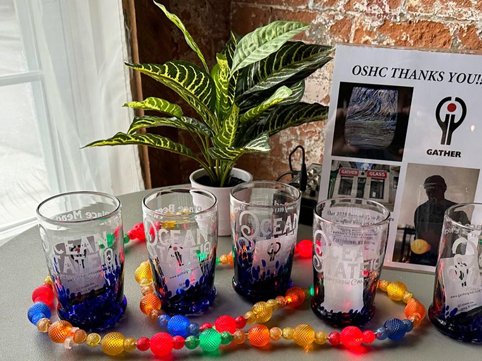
Longest side of the glass with white lettering at (85, 256) — how long? A rough figure will do. Say it as you would aloud. Fifteen centimetres.
Does a 5 centimetres opening suffice to grasp the glass with white lettering at (85, 256) across its width? True or false? False.
Any idea how wide the white ceramic pot is? A rough figure will do. Say it as you would aloud. Ten centimetres.
Which of the two, the potted plant or the glass with white lettering at (85, 256), is further from the camera? The potted plant.
Depth-wise, which is further back, the beaded necklace or the white ceramic pot? The white ceramic pot.
